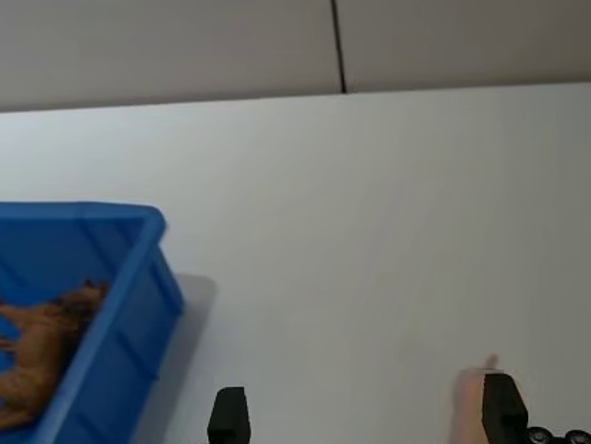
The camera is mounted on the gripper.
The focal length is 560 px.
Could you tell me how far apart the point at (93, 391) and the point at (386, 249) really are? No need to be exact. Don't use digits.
Twenty centimetres.
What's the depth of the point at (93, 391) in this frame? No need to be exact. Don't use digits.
Twenty-seven centimetres.
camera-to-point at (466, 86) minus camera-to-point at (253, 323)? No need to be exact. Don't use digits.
Fifteen centimetres.
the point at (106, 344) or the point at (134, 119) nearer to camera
The point at (106, 344).
